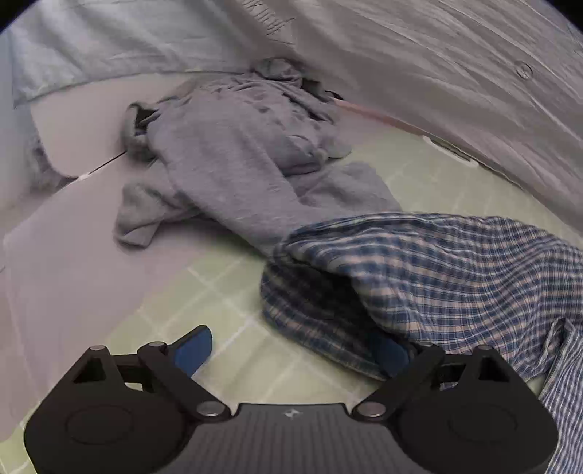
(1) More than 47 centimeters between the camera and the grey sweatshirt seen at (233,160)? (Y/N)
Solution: N
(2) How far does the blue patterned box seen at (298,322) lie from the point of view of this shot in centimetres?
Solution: blue patterned box not found
